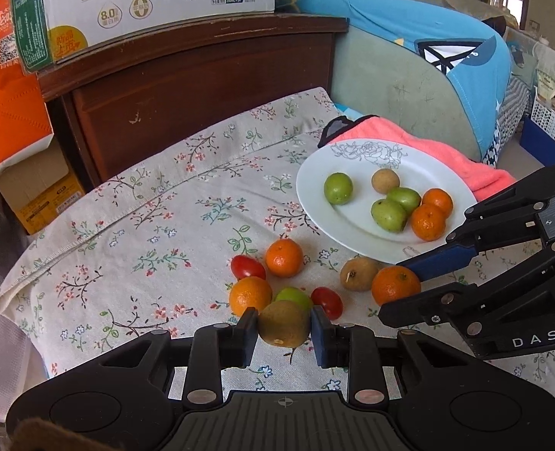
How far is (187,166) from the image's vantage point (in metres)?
0.324

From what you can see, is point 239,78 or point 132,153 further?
point 239,78

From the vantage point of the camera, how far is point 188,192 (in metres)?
0.309

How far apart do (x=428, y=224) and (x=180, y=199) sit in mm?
250

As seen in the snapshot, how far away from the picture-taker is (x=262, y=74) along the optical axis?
38.5 cm

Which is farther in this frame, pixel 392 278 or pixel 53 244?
pixel 53 244

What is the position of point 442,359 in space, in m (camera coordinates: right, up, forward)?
(0.053, -0.042, 0.073)

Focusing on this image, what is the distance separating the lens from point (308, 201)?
0.270 m

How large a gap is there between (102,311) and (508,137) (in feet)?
4.297

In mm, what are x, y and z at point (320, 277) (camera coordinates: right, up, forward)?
(34, -41, 224)

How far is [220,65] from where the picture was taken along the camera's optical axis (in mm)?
328

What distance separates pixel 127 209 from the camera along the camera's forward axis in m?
0.283

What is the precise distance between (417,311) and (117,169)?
0.342 meters

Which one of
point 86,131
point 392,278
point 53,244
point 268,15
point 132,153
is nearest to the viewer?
point 392,278

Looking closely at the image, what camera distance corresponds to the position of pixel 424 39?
1.106 feet

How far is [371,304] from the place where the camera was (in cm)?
20.4

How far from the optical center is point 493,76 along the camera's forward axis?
0.945 feet

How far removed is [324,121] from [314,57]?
122 mm

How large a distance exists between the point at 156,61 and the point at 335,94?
37.4 centimetres

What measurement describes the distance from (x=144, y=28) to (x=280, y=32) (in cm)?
18.6

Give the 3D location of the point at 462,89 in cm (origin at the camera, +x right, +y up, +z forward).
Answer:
(27.9, 21.5, 33.5)

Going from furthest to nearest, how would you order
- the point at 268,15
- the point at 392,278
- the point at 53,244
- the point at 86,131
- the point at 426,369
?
the point at 268,15
the point at 86,131
the point at 53,244
the point at 392,278
the point at 426,369

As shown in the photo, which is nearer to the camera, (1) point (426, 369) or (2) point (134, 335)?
(1) point (426, 369)
